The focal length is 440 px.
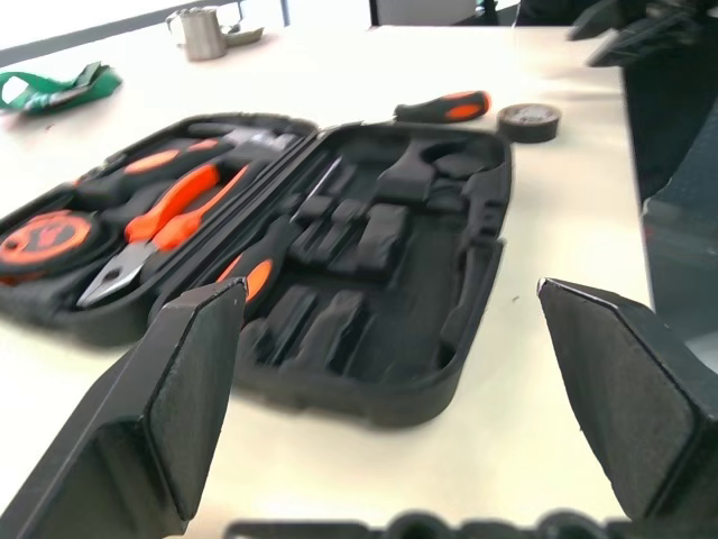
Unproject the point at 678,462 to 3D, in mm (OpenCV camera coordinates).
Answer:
(44, 26, 60)

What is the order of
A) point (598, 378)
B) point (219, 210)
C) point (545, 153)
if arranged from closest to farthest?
point (598, 378) < point (219, 210) < point (545, 153)

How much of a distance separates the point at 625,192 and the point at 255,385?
27.3 cm

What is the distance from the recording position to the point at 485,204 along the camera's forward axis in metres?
0.244

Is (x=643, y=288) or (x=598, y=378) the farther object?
(x=643, y=288)

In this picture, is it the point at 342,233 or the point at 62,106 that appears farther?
the point at 62,106

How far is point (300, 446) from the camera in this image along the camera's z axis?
0.541 ft

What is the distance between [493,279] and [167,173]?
221 millimetres

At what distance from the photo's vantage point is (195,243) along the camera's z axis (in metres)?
0.228

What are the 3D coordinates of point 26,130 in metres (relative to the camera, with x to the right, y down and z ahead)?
(-0.371, -0.157, 0.494)

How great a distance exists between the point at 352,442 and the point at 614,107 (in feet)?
1.344

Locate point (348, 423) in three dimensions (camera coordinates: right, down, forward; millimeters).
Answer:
(-4, 59, 171)

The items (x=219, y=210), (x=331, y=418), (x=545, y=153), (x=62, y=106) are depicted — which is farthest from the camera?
(x=62, y=106)

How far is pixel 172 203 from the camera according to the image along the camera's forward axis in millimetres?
262

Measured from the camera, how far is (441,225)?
26.0 cm

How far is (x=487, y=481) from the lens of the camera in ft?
0.494

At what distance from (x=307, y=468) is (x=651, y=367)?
0.407 ft

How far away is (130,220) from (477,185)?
0.204 meters

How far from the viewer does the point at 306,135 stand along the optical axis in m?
0.353

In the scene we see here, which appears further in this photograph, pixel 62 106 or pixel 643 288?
pixel 62 106

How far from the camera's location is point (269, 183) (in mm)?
278

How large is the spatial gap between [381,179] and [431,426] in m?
0.162

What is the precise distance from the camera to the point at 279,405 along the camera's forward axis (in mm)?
180
